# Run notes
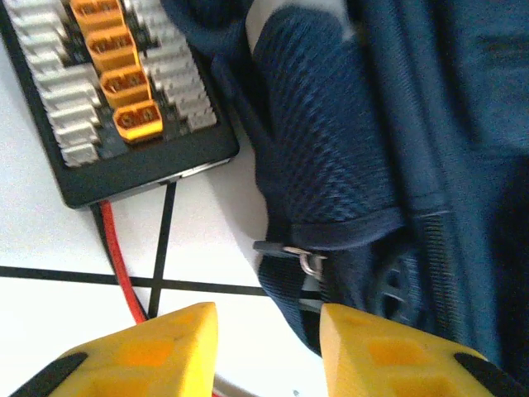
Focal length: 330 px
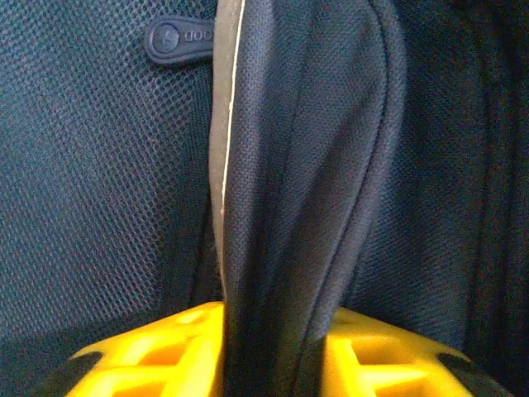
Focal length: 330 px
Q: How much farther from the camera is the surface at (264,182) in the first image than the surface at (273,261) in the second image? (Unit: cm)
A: 6.0 centimetres
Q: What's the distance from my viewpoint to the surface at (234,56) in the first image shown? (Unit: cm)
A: around 12.0 centimetres
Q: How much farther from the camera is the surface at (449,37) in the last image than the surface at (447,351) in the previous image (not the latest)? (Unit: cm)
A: 2.7 centimetres
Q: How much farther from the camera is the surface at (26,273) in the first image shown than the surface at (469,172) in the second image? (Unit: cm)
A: 3.6 centimetres
